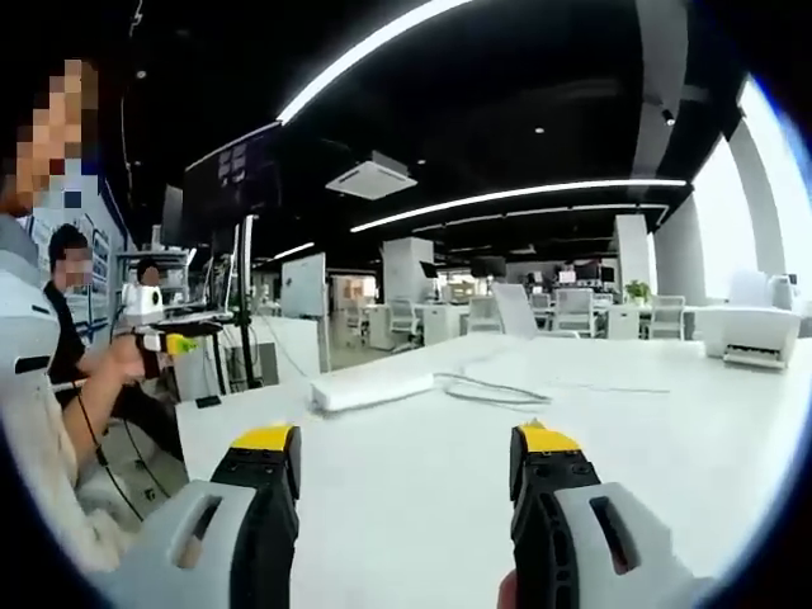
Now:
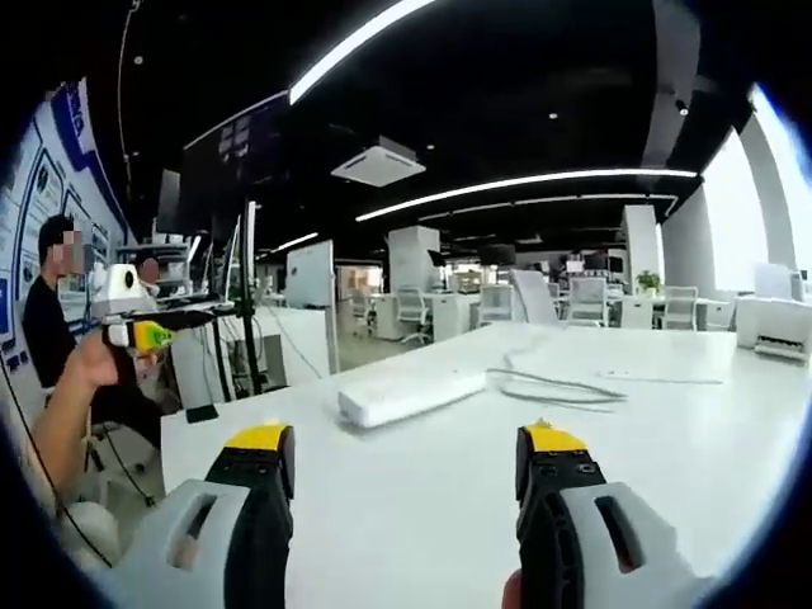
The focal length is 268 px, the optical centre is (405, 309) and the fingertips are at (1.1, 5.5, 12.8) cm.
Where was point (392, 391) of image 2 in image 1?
[360, 386]
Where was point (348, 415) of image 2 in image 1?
[317, 402]
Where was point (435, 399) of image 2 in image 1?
[387, 393]
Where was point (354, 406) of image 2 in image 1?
[321, 395]
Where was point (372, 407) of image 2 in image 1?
[335, 396]
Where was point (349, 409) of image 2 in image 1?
[318, 397]
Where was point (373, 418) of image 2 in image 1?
[335, 403]
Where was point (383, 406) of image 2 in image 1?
[347, 396]
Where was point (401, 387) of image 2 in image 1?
[369, 384]
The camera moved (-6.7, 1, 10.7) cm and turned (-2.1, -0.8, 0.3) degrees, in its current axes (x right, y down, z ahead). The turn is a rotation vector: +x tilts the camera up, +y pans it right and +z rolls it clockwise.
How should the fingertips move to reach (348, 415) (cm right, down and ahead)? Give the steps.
Match in image 1: (317, 402)
Lens distortion: too large to triangulate
Depth ≈ 30.1 cm
Right of the camera ≈ -6.9 cm
Down from the camera ≈ 12.9 cm
From the fingertips = (right, down, depth) − fingertips = (-6.9, 12.9, 30.1) − (1.1, 5.5, 12.8) = (-8.0, 7.4, 17.3) cm
Would closing now pinch that exact spot? no
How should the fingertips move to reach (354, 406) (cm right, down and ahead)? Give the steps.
Match in image 1: (321, 395)
Lens distortion: too large to triangulate
Depth ≈ 29.0 cm
Right of the camera ≈ -5.8 cm
Down from the camera ≈ 11.2 cm
From the fingertips = (right, down, depth) − fingertips = (-5.8, 11.2, 29.0) − (1.1, 5.5, 12.8) = (-6.9, 5.7, 16.2) cm
Would closing now pinch that exact spot? no
